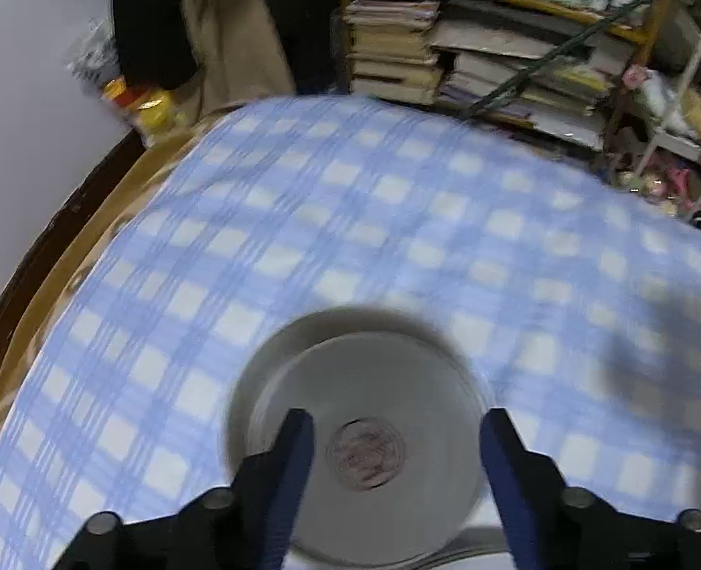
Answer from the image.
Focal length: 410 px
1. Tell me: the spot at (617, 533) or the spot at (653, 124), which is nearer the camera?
The spot at (617, 533).
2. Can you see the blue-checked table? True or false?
True.
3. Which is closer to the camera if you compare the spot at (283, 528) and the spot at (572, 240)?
The spot at (283, 528).
